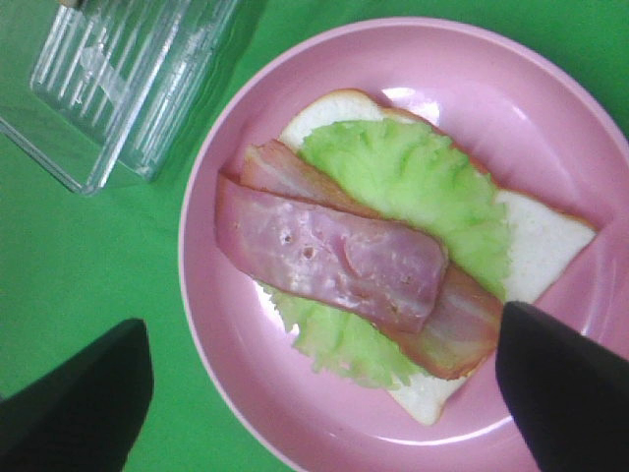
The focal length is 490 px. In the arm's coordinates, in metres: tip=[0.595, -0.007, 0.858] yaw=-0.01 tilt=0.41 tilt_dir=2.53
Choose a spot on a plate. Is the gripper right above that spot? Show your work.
Plate: at (546, 142)
Where the gripper would land: (384, 263)
Error right in the image: about 0.061 m
Error up in the image: about 0.052 m
Image right, in the arm's axes = (cos(yaw), sin(yaw)) = (cos(-0.01), sin(-0.01)) = (1.000, -0.010)
Image up, in the arm's axes = (-sin(yaw), cos(yaw)) = (0.010, 1.000)
Move = error right * image right + error up * image up = 0.061 * (1.000, -0.010) + 0.052 * (0.010, 1.000) = (0.062, 0.051) m
New position = tip + move = (0.595, -0.007) + (0.062, 0.051) = (0.657, 0.044) m
Distance to move = sqrt(0.062^2 + 0.051^2) = 0.080 m
Lined up (within 0.02 m)? 0.080 >= 0.02, so no
